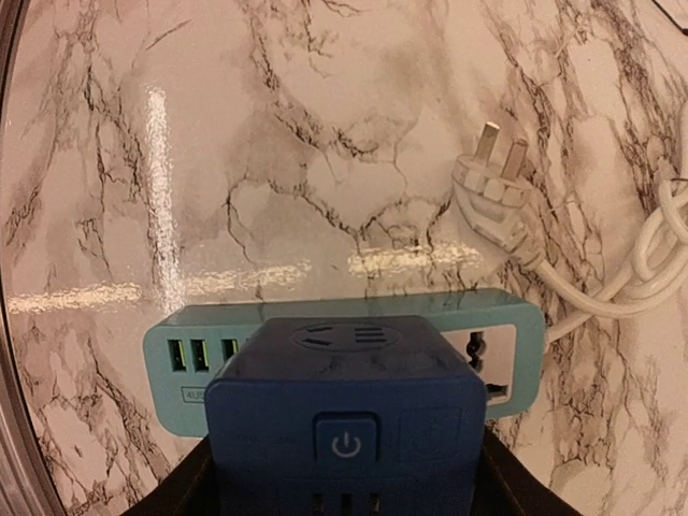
Reply with right or left: which side of the dark blue cube adapter is the teal power strip on in the image?
left
Looking at this image, would you say the plug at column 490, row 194 sits within 240mm of the gripper's fingertips in a direct line?
yes
to bring the plug to the dark blue cube adapter, closer to camera or farther from camera?
closer
